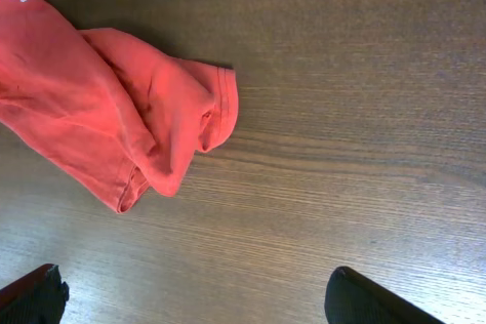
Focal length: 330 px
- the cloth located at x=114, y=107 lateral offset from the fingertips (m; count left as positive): +0.078
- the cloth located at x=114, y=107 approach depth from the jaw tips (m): 0.235
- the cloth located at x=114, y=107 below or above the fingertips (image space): above
